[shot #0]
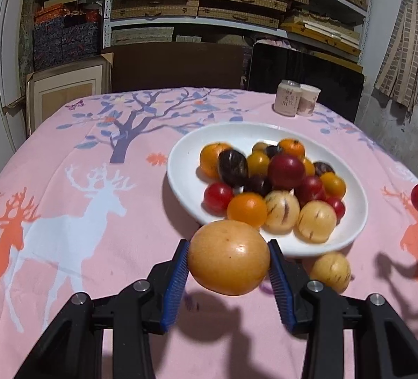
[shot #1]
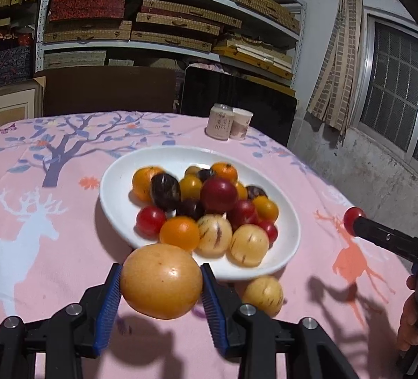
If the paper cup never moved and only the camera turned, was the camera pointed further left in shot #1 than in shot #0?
no
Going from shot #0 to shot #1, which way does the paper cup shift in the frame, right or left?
left
